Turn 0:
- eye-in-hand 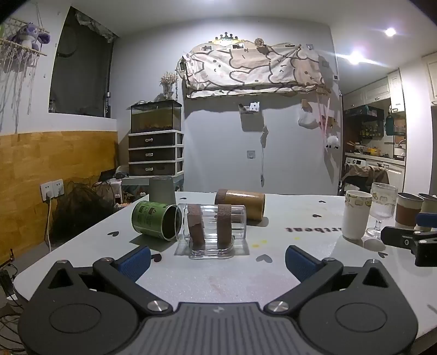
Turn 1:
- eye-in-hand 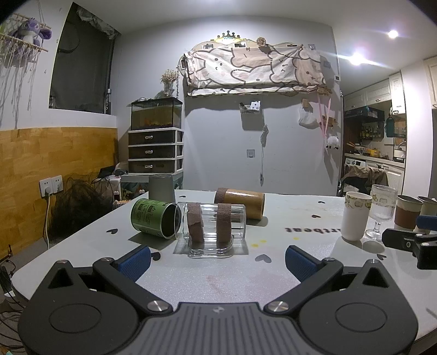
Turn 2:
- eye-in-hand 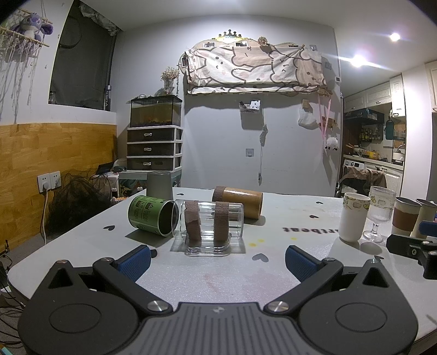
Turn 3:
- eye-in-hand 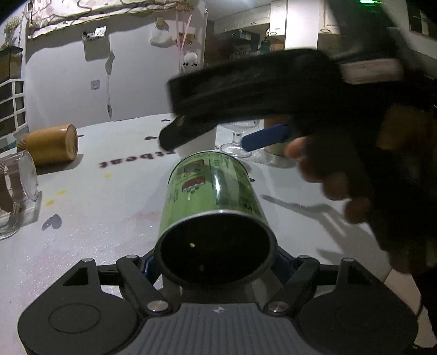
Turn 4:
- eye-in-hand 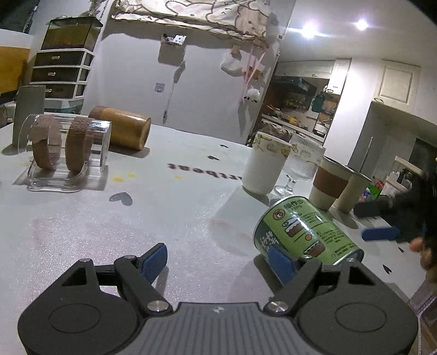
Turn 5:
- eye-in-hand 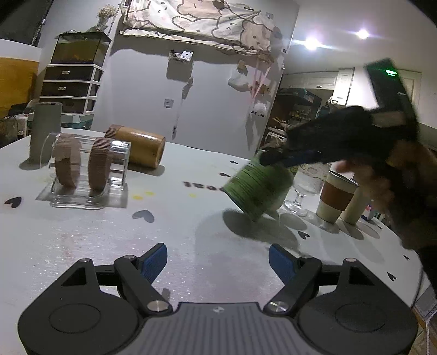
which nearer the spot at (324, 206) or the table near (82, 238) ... The table near (82, 238)
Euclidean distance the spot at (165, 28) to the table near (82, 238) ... 1260 mm
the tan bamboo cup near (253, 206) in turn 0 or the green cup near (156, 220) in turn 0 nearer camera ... The green cup
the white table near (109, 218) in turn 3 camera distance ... 194 mm
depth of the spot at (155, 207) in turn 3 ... 216 mm
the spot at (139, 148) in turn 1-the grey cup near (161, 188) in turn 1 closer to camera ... The grey cup near (161, 188) in turn 1
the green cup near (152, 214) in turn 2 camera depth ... 376 mm
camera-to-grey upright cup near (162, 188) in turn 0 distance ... 475 mm
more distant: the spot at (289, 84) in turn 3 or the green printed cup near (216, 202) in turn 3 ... The green printed cup near (216, 202) in turn 3
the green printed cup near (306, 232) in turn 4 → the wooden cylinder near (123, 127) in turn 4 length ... 341 mm
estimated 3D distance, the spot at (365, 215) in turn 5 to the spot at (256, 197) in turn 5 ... 490 mm
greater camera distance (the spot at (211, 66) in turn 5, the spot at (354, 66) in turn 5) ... The spot at (354, 66) in turn 5
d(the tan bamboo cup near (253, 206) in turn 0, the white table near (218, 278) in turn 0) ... 240 mm
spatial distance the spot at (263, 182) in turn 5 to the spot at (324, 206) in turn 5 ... 236 mm
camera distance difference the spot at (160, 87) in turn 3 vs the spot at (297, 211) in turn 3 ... 842 mm
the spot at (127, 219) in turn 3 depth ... 196 mm
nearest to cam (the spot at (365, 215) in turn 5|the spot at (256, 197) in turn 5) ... The spot at (256, 197) in turn 5
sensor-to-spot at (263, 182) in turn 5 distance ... 259 mm
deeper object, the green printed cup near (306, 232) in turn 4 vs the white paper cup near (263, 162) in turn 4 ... The white paper cup
